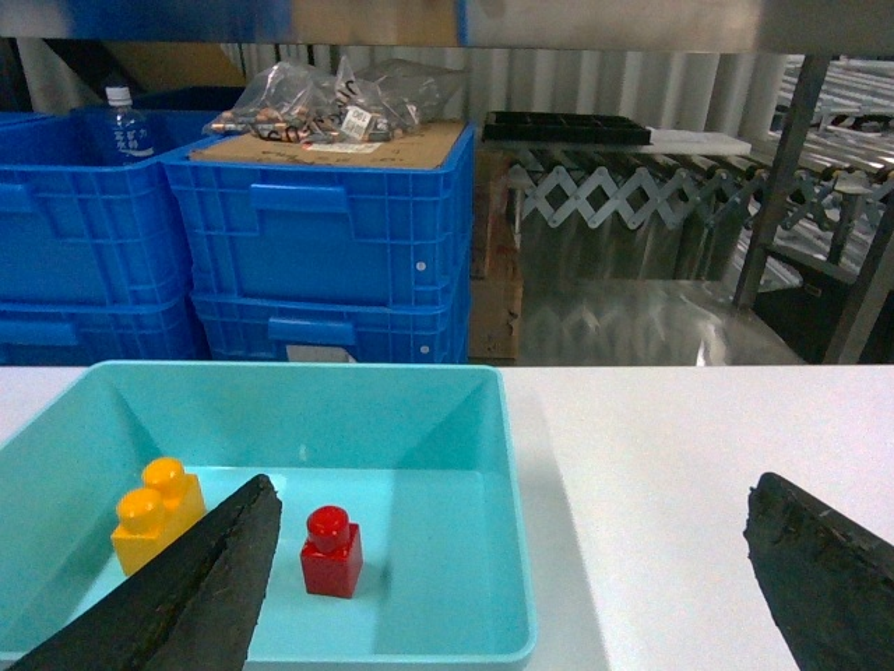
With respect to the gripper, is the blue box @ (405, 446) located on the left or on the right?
left
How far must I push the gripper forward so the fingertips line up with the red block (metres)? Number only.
0.163
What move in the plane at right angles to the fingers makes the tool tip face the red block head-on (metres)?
0.090 left; 0.217 down
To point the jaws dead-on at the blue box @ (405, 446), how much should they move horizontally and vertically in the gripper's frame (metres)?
0.055 left; 0.233 down
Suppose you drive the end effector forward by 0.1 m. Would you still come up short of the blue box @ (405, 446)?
Yes.
